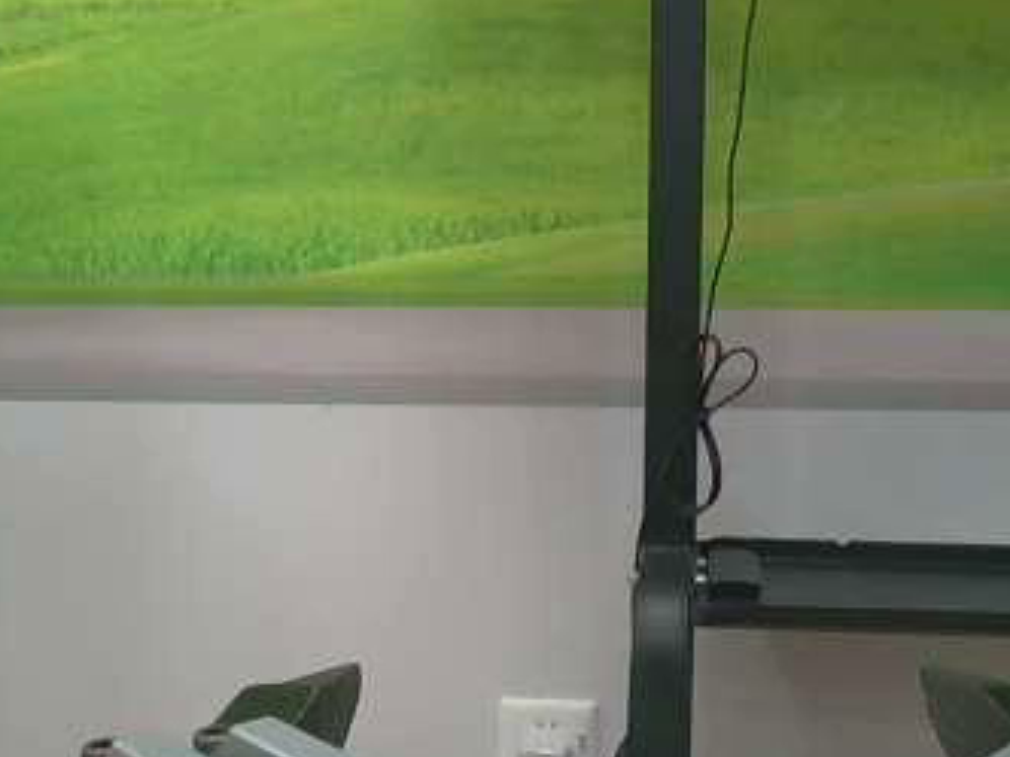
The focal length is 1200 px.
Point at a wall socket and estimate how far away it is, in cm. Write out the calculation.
Position in the image: (549, 734)
Edges: (500, 744), (600, 744)
Size in pixels = 600 − 500 = 100 px
Physical size ≈ 8.8 cm
Distance from the camera = focal length × physical size ÷ size in pixels = 1200 × 8.8 ÷ 100 = 105.6 cm
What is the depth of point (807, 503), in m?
1.02
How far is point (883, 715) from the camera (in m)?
1.03
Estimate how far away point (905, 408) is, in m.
1.01
